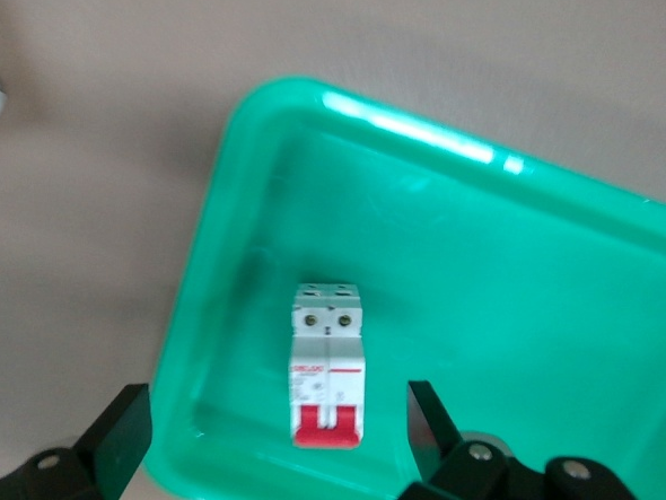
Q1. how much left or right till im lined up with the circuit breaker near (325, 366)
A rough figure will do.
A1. 2 cm right

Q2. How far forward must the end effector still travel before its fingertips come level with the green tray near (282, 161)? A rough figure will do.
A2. 10 cm

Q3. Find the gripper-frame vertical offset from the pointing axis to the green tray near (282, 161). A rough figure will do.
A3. 9 cm up

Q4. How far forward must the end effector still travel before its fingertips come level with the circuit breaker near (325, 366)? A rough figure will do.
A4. 4 cm

